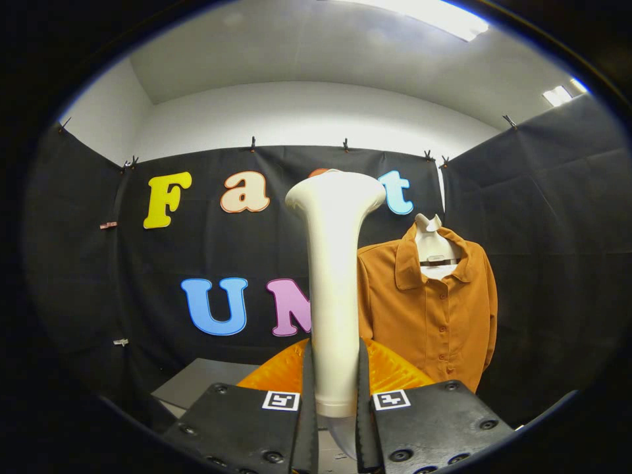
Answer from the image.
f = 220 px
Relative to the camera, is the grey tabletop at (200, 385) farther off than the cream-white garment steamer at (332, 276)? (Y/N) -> Y.
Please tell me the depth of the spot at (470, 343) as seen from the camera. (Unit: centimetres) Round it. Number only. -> 38
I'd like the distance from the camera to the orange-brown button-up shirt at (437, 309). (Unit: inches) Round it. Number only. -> 16
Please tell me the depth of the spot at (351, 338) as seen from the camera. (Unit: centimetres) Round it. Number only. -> 11
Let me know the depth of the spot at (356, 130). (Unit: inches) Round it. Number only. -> 47
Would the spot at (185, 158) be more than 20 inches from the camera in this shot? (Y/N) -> Y.
